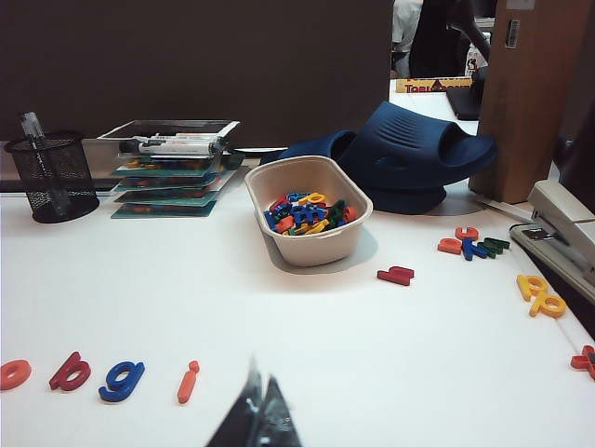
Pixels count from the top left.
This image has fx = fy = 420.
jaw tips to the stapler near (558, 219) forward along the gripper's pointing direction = 27.9 cm.
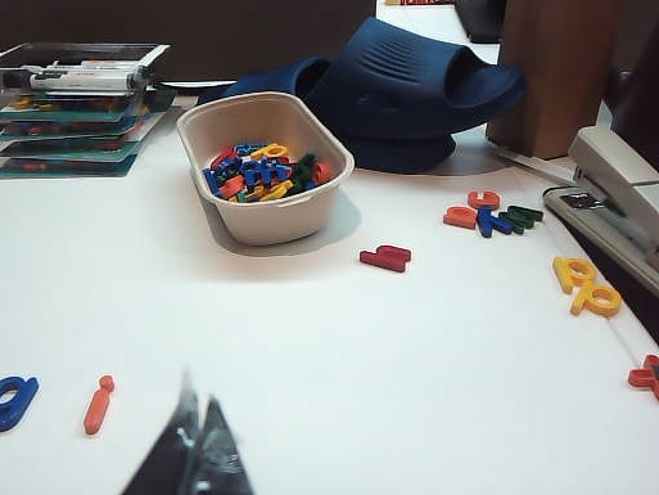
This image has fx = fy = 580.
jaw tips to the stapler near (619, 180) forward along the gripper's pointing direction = 27.0 cm.
